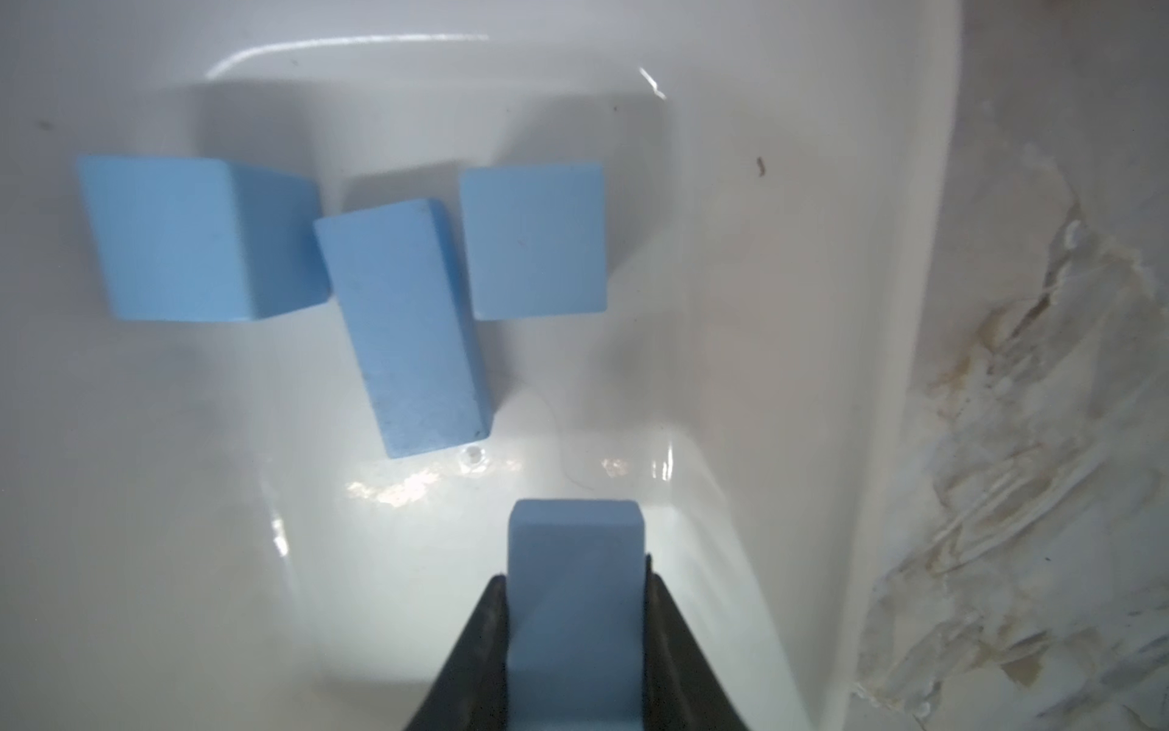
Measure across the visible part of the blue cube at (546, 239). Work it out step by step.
Physical span ≈ 2.9 cm
Edge pixels: (466, 245), (604, 236)
Span in pixels = √((604 − 466)² + (245 − 236)²) = 138 px
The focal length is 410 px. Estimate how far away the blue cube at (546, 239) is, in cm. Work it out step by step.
Depth = focal length × physical span ÷ span in pixels = 410 × 2.9 ÷ 138 = 8.6 cm
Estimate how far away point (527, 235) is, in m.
0.087
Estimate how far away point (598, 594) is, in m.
0.081
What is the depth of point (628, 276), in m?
0.119
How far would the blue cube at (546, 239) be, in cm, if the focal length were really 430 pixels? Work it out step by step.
Depth = focal length × physical span ÷ span in pixels = 430 × 2.9 ÷ 138 = 9.0 cm
